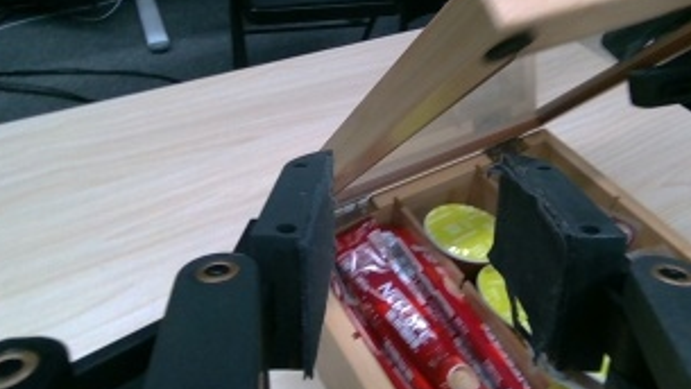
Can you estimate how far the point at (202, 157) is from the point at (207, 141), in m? I get 0.021 metres.
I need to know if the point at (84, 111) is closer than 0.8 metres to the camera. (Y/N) Y.
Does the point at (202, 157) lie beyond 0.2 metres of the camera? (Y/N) Y.
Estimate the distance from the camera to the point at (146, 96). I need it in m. Around 0.502 metres.
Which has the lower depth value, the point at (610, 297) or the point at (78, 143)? It looks like the point at (610, 297) is nearer.
